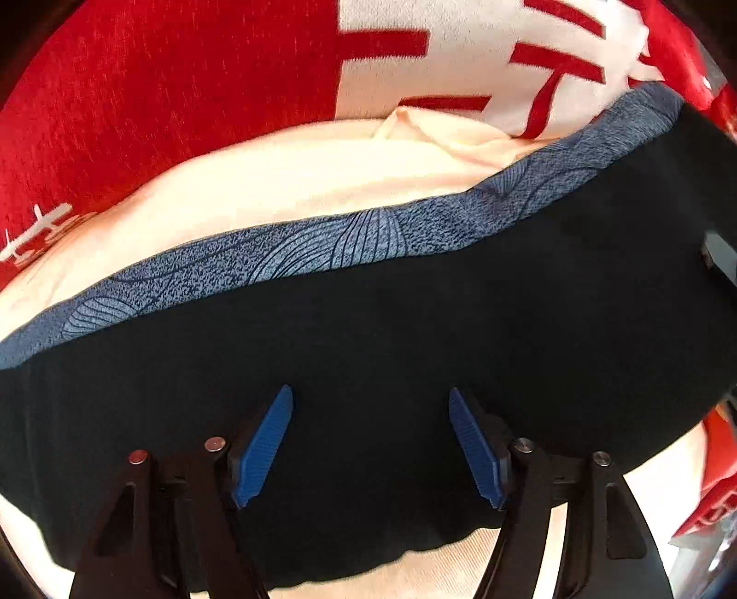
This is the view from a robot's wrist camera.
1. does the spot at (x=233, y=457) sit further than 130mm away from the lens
No
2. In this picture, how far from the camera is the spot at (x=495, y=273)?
About 162mm
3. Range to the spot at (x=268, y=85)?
About 123mm
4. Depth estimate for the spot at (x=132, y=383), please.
About 121mm
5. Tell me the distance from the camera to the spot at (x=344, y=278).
About 163mm
